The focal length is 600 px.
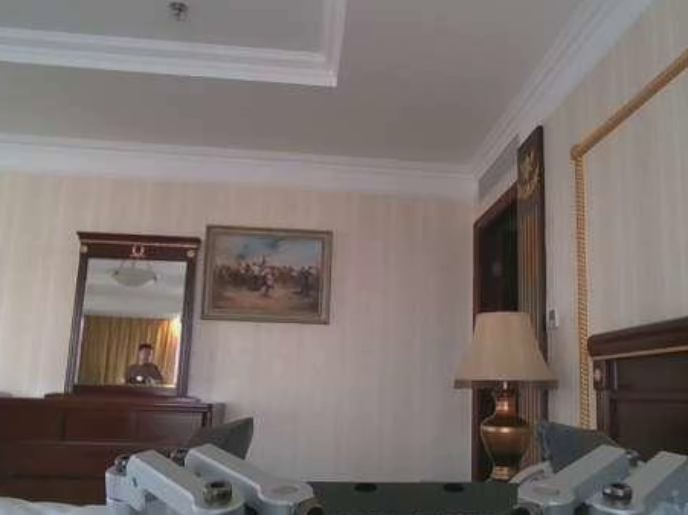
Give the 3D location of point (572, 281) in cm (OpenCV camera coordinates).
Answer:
(93.1, 9.7, 238.9)

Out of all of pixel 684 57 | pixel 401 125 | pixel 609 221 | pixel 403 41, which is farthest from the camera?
pixel 401 125

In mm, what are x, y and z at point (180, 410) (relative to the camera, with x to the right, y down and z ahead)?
(-862, 814, 3146)

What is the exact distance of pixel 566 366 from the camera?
239.3 cm

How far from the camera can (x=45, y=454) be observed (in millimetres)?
3043

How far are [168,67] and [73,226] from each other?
53.74 inches

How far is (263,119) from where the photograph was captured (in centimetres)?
346.7

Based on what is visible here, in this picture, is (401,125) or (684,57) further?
(401,125)

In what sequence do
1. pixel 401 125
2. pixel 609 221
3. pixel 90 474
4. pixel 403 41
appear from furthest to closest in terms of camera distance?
pixel 401 125, pixel 90 474, pixel 403 41, pixel 609 221

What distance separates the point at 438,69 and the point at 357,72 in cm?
38.8

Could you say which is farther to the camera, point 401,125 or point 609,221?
point 401,125

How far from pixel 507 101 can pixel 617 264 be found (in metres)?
1.39

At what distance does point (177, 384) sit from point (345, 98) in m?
1.93

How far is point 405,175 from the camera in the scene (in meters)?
4.00

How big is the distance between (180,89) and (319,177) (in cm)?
110.3

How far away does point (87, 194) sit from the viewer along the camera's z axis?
384.9cm

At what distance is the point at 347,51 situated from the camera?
275.5 cm

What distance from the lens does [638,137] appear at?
198.2cm

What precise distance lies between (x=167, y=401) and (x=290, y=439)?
82.4 centimetres

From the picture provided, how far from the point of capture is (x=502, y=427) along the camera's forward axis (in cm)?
237.6

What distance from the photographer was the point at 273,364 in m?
3.69

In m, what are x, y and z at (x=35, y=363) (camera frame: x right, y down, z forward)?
(-1.844, 0.639, 3.598)

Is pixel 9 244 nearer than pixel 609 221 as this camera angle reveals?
No
